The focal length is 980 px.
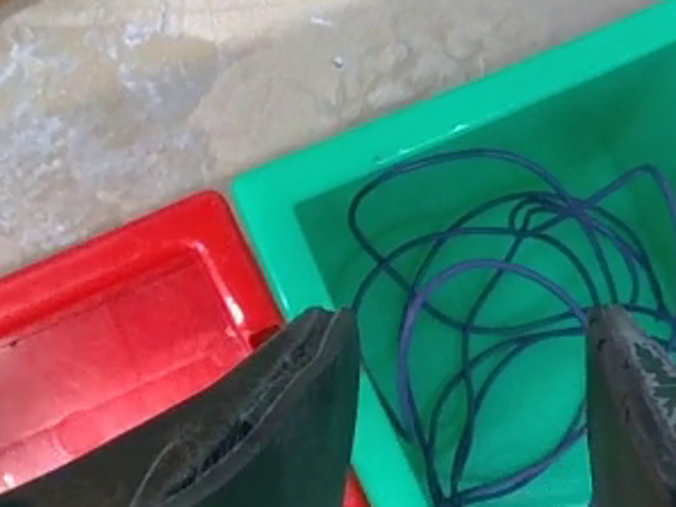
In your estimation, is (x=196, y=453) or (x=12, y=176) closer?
(x=196, y=453)

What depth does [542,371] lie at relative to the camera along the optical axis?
0.959 ft

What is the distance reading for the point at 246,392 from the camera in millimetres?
109

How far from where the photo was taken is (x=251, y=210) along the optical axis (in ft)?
0.69

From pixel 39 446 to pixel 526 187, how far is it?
5.97 inches

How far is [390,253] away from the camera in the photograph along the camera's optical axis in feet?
0.91

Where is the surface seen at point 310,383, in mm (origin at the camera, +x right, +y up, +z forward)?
(-2, -14, 114)

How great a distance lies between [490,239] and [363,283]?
41 mm

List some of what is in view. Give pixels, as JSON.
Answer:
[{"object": "dark blue cable", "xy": [524, 335]}]

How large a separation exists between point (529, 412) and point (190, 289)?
0.342 ft

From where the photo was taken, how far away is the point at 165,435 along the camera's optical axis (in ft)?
0.32

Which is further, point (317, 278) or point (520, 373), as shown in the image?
point (520, 373)

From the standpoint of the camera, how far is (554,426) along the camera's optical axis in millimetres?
292

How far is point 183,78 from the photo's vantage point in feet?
0.95

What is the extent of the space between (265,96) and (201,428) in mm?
202

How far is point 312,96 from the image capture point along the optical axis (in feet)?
0.96

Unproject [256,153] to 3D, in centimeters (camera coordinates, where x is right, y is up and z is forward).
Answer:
(-2.2, 2.9, 29.0)
